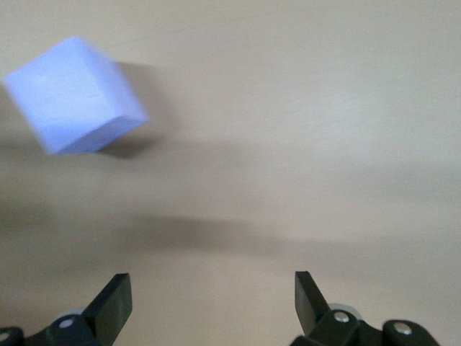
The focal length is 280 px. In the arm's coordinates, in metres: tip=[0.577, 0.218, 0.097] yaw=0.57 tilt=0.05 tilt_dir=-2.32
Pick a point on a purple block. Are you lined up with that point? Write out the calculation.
Purple block: pixel (74, 96)
Going straight down, the gripper lands at: (225, 222)
Gap right in the picture ~ -0.099 m
Gap up in the picture ~ 0.110 m
Picture right, in the arm's axes = (cos(yaw), sin(yaw)) = (cos(0.57), sin(0.57)) = (0.842, 0.540)
Picture up, in the arm's axes = (-sin(yaw), cos(yaw)) = (-0.540, 0.842)
Move = gap right * picture right + gap up * picture up = -0.099 * (0.842, 0.540) + 0.110 * (-0.540, 0.842) = (-0.143, 0.039) m
Target = tip + move = (0.577, 0.218) + (-0.143, 0.039) = (0.434, 0.257) m
Distance to move = sqrt((-0.143)**2 + 0.039**2) = 0.148 m
Lined up (within 0.02 m)? 0.148 >= 0.02, so no
